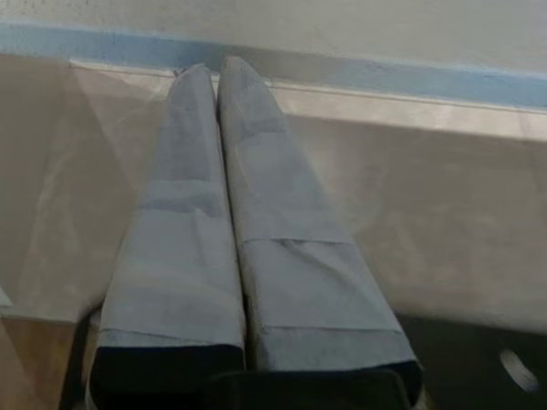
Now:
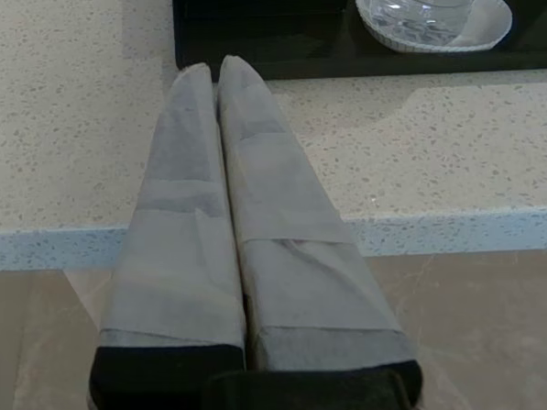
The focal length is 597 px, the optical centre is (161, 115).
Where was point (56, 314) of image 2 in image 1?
[80, 137]
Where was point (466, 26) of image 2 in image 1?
out of view
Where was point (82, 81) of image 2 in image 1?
out of view
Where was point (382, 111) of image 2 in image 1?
out of view
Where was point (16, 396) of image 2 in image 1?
[41, 199]
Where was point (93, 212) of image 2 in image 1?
[158, 25]
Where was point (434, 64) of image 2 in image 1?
out of view
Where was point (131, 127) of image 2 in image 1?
out of view
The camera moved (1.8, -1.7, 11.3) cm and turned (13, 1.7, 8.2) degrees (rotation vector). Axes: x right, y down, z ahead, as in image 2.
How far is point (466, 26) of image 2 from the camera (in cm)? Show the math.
Same point in image 1: out of view, so can't triangulate
Estimated depth ~ 39.6 cm
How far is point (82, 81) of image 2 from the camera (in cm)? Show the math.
Same point in image 1: out of view, so can't triangulate
Estimated depth ~ 39.3 cm
